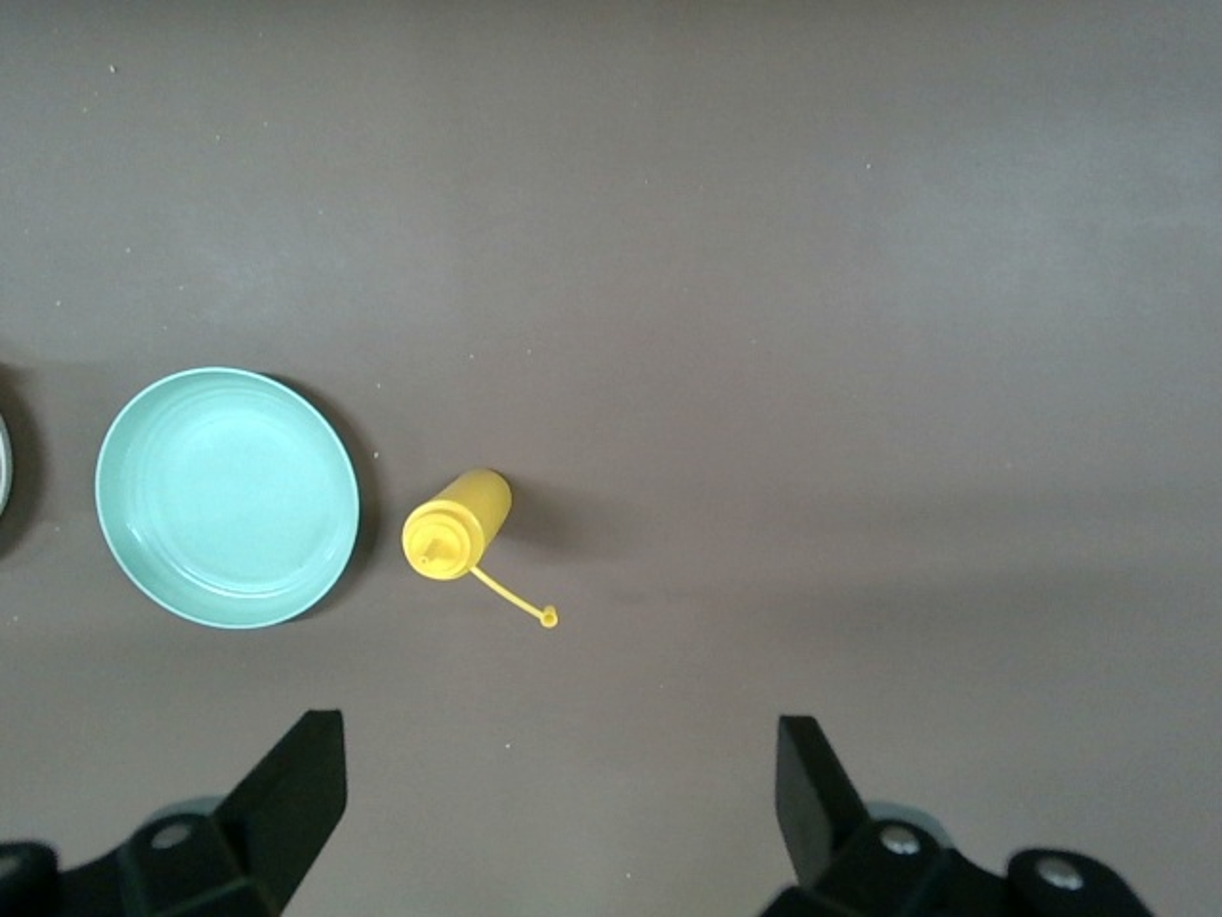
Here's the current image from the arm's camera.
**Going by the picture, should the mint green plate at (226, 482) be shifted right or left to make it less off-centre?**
Right

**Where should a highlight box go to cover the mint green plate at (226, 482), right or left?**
Left

